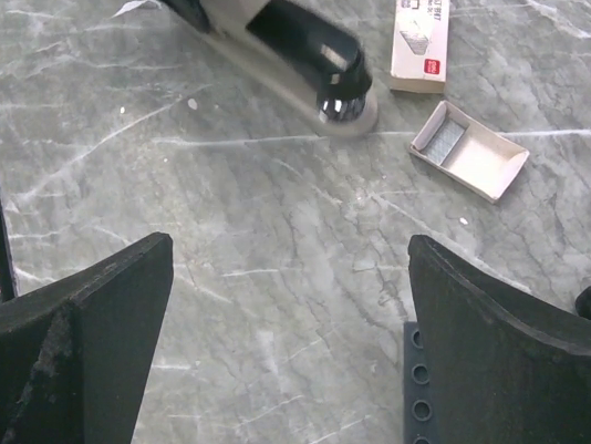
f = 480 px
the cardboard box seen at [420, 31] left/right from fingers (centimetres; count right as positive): +6.8
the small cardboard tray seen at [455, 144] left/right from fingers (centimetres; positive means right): +8.6
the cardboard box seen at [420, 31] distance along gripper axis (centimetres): 15.5
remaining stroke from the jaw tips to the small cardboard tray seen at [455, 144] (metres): 0.104
